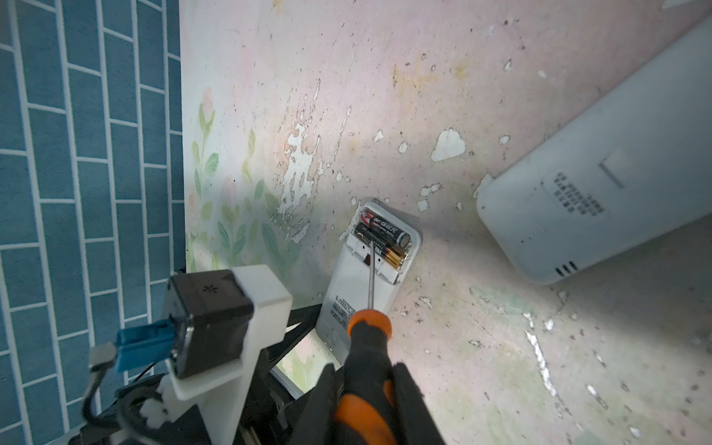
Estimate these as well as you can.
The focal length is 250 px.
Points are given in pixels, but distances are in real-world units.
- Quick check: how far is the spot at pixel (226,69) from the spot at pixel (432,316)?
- Roughly 37.2 centimeters
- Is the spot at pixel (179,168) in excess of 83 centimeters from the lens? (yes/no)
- No
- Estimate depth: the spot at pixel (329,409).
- Roughly 7.2 centimeters
